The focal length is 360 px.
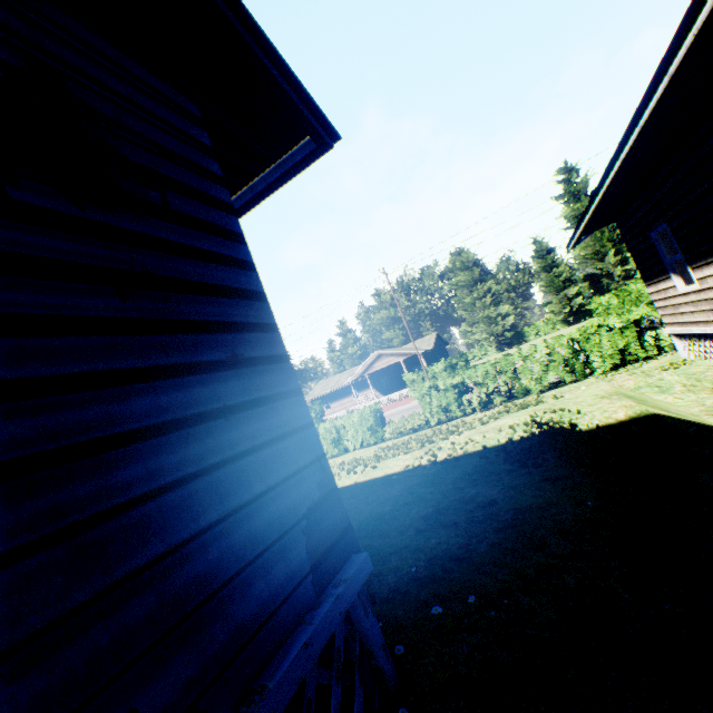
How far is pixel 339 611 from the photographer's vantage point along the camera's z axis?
5.94ft

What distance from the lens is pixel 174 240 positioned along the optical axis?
196cm

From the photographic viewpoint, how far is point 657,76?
3734 mm

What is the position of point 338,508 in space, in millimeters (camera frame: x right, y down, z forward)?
(-118, 980, 2297)

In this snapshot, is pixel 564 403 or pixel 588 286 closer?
pixel 564 403

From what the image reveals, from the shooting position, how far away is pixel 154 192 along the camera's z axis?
1.97 m

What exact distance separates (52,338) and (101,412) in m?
0.31

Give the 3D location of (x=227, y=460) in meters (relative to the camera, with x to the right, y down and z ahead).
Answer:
(-0.62, 0.50, 1.71)

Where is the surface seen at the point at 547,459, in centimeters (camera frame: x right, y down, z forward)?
(254, 137, 473)

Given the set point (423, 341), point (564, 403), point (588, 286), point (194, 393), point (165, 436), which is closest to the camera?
point (165, 436)

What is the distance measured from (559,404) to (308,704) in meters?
7.28

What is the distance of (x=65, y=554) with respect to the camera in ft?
3.56

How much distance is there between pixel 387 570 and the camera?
3.50 meters

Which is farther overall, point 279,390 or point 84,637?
point 279,390

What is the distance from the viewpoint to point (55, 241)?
1.41m

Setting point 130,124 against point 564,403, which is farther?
point 564,403

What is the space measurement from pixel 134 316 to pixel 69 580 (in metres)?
1.00

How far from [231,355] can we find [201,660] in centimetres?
132

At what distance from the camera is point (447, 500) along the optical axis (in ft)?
15.3

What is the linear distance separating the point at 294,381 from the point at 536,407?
23.7ft

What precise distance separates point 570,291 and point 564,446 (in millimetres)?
68767

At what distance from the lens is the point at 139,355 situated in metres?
1.53

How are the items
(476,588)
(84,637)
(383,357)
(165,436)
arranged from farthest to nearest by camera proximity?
(383,357) → (476,588) → (165,436) → (84,637)
